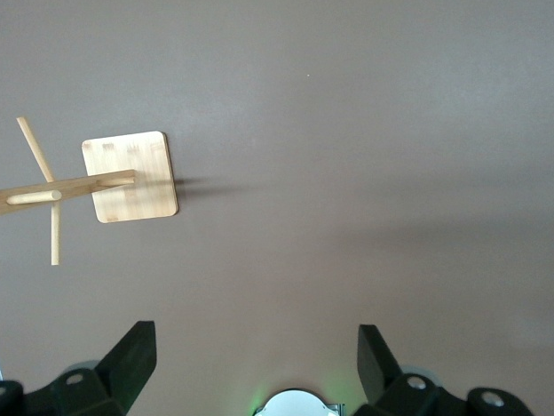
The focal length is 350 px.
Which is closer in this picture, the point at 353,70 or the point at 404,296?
the point at 353,70

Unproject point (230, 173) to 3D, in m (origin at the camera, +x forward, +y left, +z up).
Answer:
(0.652, 0.088, 0.064)

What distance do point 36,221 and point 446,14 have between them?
0.856 m

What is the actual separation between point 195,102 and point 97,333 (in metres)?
0.529

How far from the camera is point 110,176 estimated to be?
563mm

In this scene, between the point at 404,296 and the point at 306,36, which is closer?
the point at 306,36

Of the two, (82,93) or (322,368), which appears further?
(322,368)

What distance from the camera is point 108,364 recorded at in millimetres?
116

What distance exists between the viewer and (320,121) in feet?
2.051

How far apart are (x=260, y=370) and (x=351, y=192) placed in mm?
421

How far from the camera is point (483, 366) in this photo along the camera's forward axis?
69.7 centimetres

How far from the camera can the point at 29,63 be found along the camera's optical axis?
63.4 cm

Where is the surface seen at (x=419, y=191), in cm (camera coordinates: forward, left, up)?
(63.9, -26.6, 3.1)

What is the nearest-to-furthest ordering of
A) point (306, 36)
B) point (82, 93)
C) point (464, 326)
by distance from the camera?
point (306, 36) → point (82, 93) → point (464, 326)

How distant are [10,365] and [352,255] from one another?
787mm

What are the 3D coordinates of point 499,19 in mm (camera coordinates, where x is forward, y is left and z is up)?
(579, -375, 318)

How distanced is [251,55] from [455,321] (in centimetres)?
64.4

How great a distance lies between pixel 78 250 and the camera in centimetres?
69.7

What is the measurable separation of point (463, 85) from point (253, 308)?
0.573m

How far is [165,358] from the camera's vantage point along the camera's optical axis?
734 millimetres

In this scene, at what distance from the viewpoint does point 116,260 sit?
69.7 centimetres

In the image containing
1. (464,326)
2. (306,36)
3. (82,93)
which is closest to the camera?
(306,36)

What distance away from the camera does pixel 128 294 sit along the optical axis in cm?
71.0
